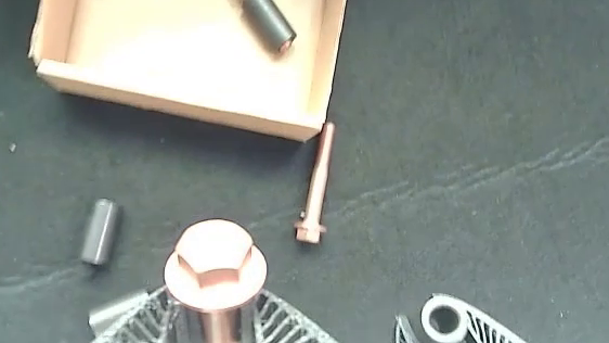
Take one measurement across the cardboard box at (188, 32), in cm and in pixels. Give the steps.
True size ≈ 18.9 cm
Endpoints: (40, 7), (336, 58)
Size in the image = √((336 − 40)² + (58 − 7)²) = 300 px
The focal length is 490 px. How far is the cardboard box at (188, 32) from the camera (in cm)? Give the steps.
Depth = focal length × true size ÷ size in the image = 490 × 18.9 ÷ 300 = 30.9 cm
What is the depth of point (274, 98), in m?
0.341
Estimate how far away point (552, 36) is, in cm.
36.9
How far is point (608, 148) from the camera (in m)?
0.355
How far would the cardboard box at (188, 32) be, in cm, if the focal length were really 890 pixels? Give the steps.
Depth = focal length × true size ÷ size in the image = 890 × 18.9 ÷ 300 = 56.1 cm
